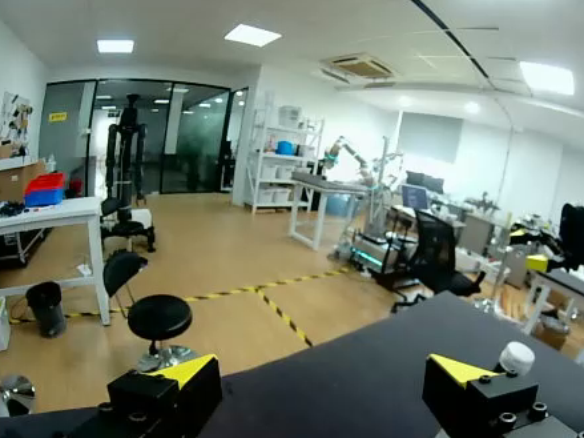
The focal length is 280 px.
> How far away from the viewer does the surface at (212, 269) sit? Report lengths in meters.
About 2.386 m.
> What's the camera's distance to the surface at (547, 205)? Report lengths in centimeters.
About 256.1 cm.
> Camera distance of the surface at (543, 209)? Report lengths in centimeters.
About 261.0 cm.
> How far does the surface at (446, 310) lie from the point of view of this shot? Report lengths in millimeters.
About 655 mm.
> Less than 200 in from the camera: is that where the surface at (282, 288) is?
Yes.
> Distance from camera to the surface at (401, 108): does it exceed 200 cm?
Yes.
